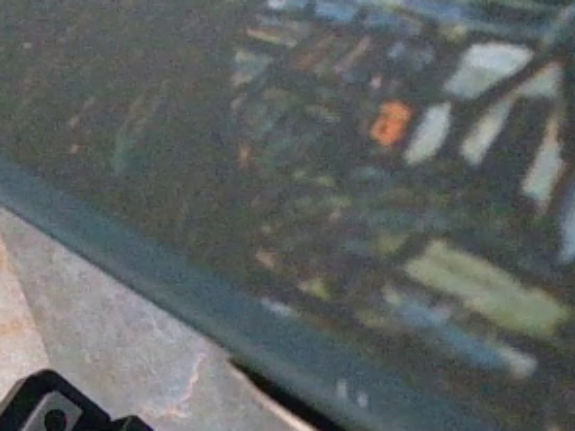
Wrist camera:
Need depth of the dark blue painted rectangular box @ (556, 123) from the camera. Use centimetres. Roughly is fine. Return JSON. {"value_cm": 6}
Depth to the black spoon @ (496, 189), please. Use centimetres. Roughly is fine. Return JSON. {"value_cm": null}
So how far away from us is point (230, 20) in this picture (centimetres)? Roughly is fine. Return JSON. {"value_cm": 8}
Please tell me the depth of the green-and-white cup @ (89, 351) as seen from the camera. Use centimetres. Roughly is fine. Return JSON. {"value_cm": null}
